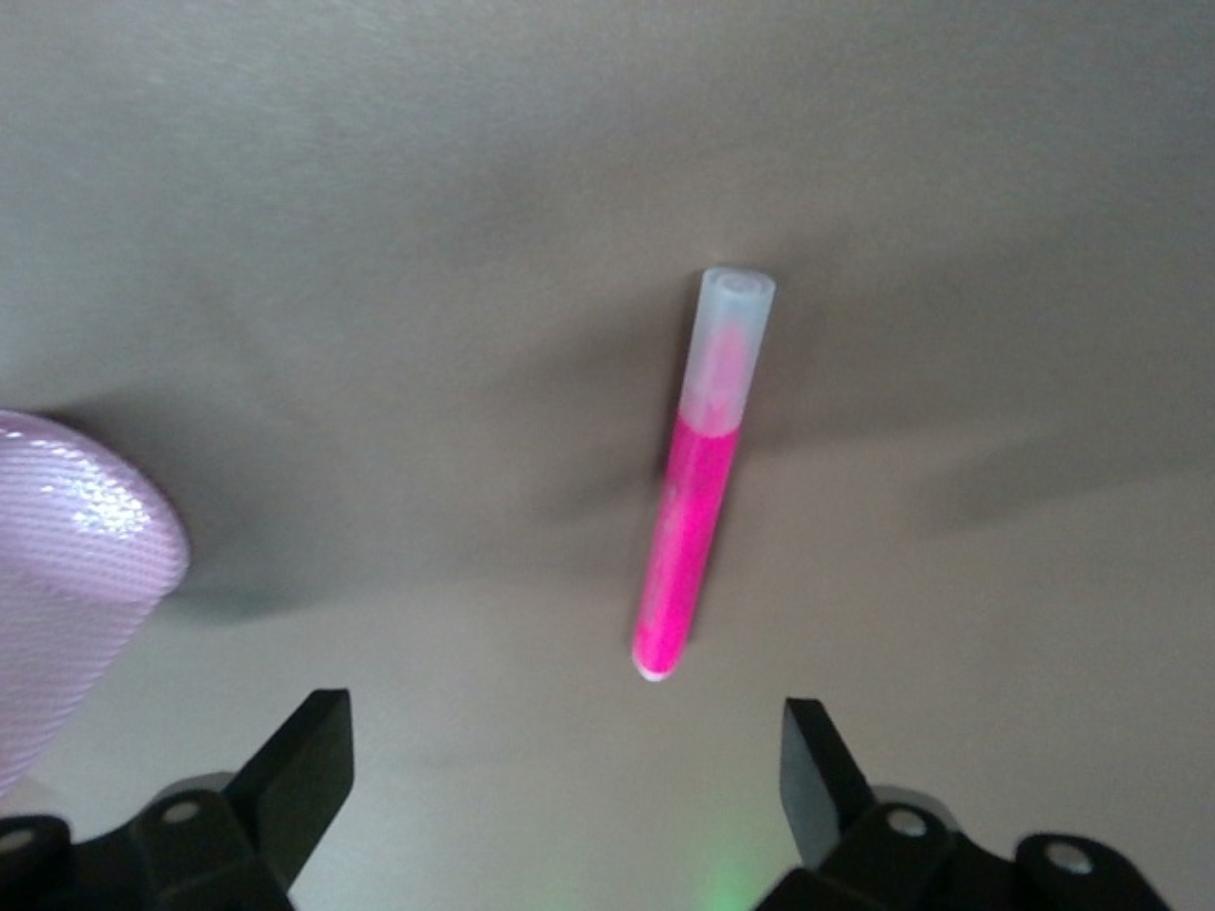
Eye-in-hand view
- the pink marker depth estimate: 19.4 cm.
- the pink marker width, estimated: 1.6 cm.
